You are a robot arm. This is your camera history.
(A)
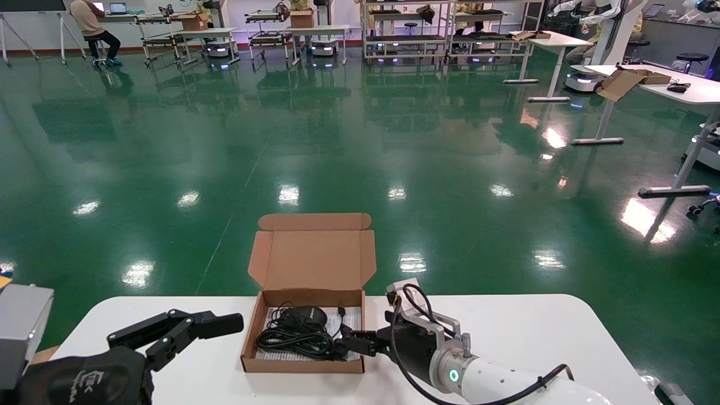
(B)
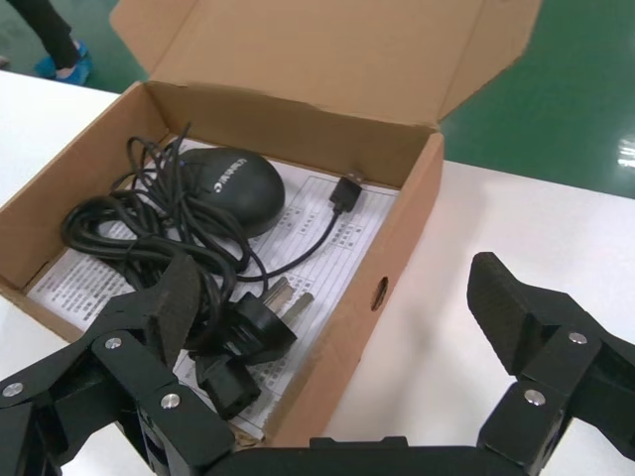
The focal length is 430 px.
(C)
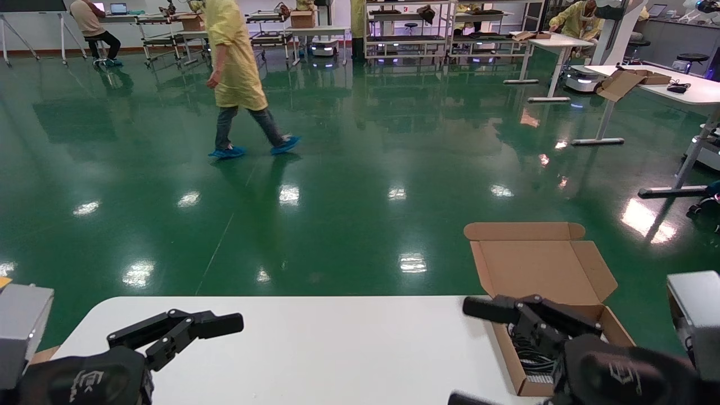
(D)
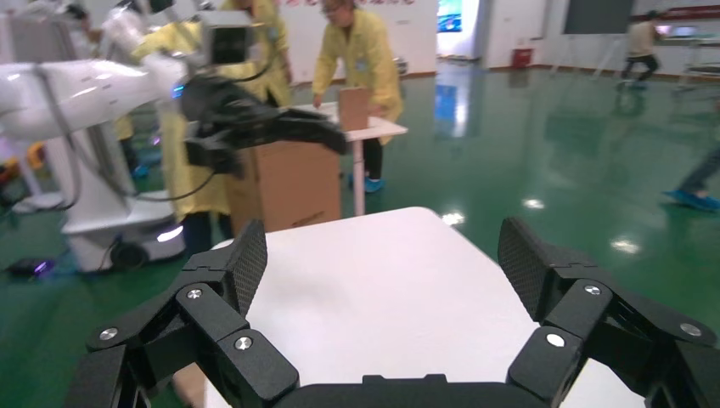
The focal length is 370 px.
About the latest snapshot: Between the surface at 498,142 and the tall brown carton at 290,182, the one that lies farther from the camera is the surface at 498,142.
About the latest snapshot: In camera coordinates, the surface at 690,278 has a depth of 170.8 cm.
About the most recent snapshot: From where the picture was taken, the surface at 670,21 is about 445.9 cm away.
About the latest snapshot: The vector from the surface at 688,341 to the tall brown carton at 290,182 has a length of 134.2 cm.
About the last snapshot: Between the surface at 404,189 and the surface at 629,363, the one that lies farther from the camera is the surface at 404,189.
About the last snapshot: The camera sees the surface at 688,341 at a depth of 8.3 cm.
